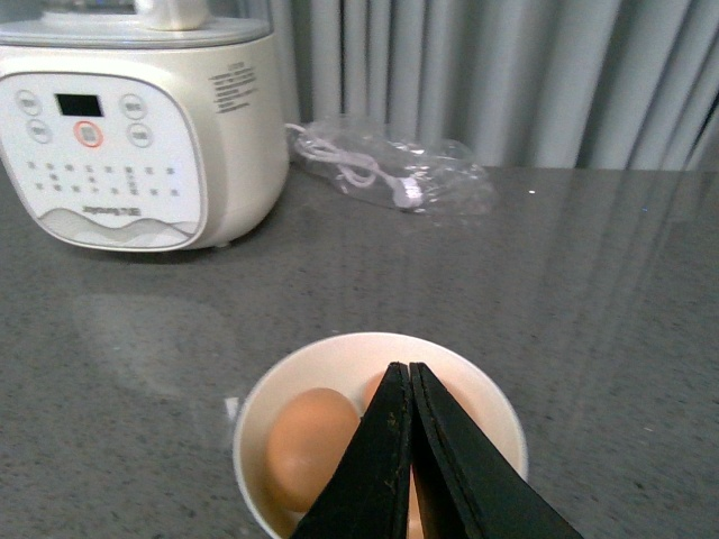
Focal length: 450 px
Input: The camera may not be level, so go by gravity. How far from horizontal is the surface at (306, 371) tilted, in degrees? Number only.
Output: 51
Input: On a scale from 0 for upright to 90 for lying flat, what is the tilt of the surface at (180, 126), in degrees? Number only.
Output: 0
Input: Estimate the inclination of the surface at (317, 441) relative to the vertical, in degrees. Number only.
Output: 75
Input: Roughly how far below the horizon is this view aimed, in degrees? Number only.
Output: 32
